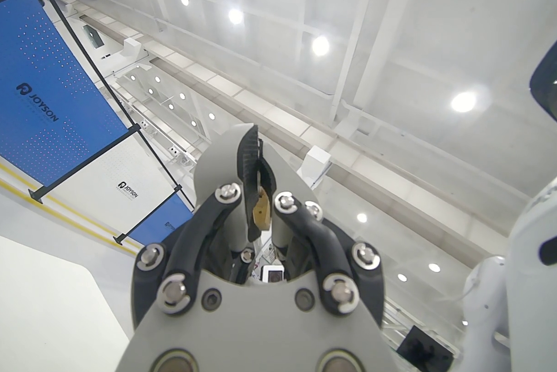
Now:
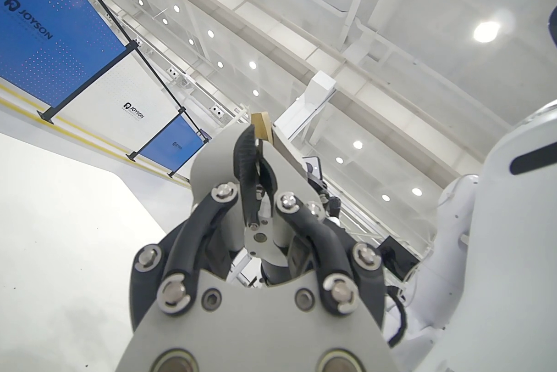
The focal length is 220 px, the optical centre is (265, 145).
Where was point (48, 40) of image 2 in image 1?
[53, 122]
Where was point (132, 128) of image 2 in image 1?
[124, 208]
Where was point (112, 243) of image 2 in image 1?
[62, 362]
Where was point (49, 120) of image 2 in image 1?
[39, 199]
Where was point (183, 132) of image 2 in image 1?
[177, 210]
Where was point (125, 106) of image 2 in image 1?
[120, 185]
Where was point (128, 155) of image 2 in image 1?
[115, 238]
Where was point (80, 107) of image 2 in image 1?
[73, 187]
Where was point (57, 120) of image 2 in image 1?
[47, 200]
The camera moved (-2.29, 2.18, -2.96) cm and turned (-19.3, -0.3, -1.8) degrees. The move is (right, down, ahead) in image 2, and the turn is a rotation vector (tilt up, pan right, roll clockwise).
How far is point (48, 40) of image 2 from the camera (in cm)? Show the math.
Match in image 1: (53, 122)
Lens distortion: too large to triangulate
Estimated depth ≈ 163.1 cm
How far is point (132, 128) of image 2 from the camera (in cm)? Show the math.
Match in image 1: (124, 208)
Lens distortion: small
Without the rotation = (124, 208) rotated by (19.3, 0.3, 1.8) degrees = (130, 128)
Shift in x = 130 - 132 = -2 px, too small to triangulate
Estimated depth ≈ 299.0 cm
